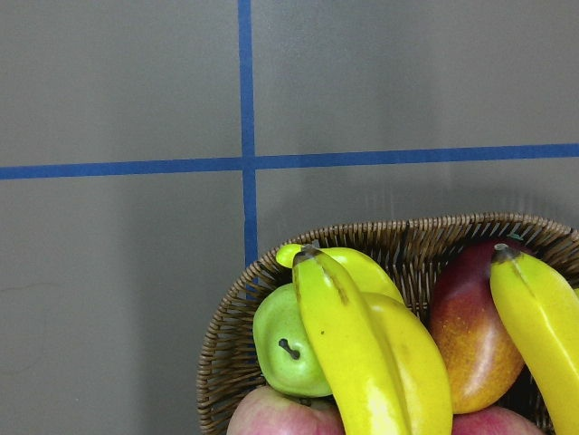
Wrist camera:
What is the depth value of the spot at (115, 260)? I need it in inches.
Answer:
13.1 in
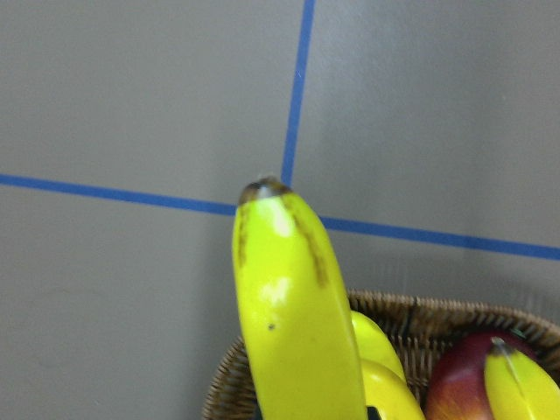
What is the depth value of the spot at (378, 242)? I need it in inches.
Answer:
13.8 in
